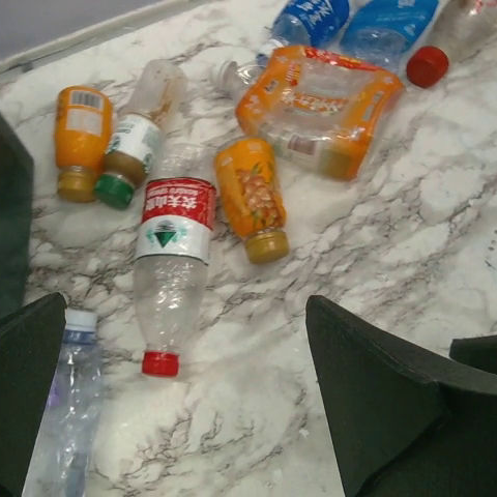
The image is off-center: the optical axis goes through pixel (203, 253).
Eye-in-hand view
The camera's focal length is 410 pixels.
Question: In the camera frame (x right, y up, z backward), what are the coordinates of the small orange bottle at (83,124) if the origin is placed at the point where the gripper's fingertips meet? Use metres.
Answer: (-0.119, 0.153, -0.273)

